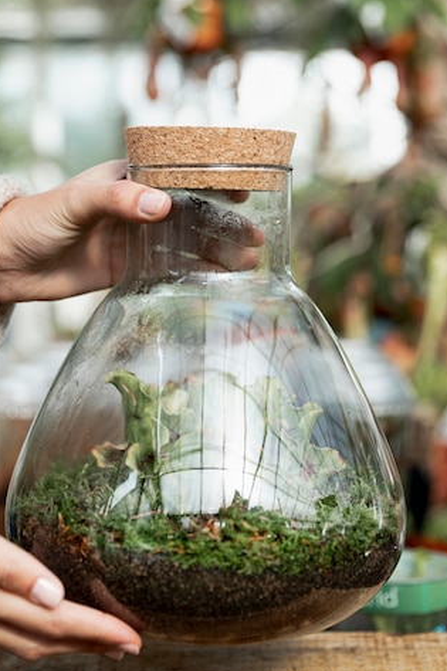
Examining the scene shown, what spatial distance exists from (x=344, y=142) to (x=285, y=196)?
353 centimetres

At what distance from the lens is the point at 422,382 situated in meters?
2.56

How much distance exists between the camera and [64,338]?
139 inches

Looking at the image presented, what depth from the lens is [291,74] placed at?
465 centimetres

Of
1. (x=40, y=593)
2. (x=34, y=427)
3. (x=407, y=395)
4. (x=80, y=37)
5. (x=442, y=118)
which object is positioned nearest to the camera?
(x=40, y=593)

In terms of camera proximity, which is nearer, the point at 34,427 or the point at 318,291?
the point at 34,427

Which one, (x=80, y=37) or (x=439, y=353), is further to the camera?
(x=80, y=37)

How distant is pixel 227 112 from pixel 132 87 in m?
0.99

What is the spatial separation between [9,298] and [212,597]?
380 millimetres

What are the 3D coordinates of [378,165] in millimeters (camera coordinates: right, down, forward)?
(569, -627, 4301)

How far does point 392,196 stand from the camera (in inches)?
110

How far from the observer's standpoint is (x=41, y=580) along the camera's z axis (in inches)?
30.9

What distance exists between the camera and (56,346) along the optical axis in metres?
2.55

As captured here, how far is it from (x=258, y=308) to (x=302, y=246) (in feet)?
7.57

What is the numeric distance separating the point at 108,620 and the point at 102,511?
8 cm

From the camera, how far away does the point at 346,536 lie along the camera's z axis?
851mm

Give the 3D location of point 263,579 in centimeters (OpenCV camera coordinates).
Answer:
(3, 17, 82)

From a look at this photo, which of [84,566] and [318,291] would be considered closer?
[84,566]

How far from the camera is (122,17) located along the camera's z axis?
500 cm

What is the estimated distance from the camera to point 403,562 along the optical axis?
3.97 ft

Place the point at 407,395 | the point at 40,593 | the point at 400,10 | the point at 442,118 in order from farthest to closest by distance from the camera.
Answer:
the point at 442,118
the point at 400,10
the point at 407,395
the point at 40,593

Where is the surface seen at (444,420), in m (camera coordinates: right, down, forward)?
(0.42, 0.16, 2.25)

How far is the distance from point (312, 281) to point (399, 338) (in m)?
0.27
